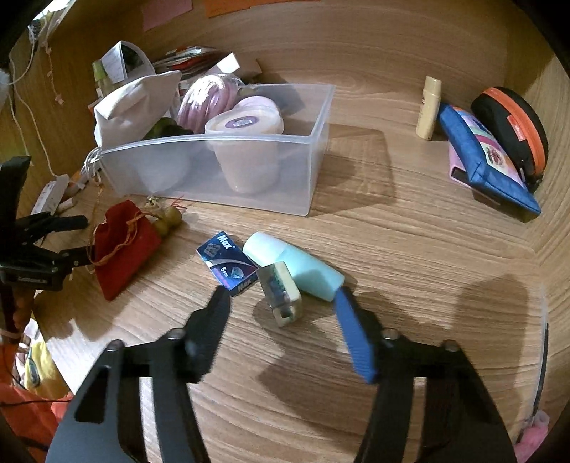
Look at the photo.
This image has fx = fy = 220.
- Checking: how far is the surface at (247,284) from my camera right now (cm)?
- About 14.4 cm.
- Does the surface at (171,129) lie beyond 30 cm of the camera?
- no
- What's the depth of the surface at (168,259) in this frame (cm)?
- Depth: 16.6 cm.
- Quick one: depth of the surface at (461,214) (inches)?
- It's roughly 6.6 in from the lens.
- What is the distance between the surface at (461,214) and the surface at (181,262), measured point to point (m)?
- Just about 0.266 m.
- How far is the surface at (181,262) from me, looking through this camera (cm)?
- It's roughly 16.3 cm from the lens.
